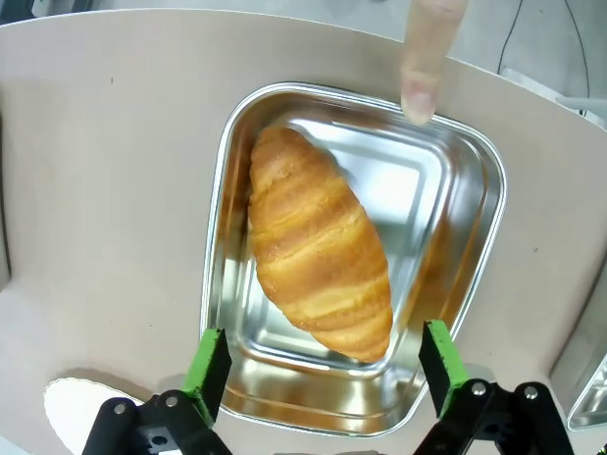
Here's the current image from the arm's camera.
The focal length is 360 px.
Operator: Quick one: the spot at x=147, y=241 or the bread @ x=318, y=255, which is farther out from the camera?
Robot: The spot at x=147, y=241, by depth.
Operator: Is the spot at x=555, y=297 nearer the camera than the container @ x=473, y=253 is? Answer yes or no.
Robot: No
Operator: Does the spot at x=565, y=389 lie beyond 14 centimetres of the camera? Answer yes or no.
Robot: Yes
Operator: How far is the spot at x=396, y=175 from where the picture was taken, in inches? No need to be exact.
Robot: It's about 8 inches away.
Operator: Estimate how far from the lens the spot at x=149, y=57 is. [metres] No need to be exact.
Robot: About 0.18 metres from the camera.
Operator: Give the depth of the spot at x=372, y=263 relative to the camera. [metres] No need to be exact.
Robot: That's 0.17 metres.
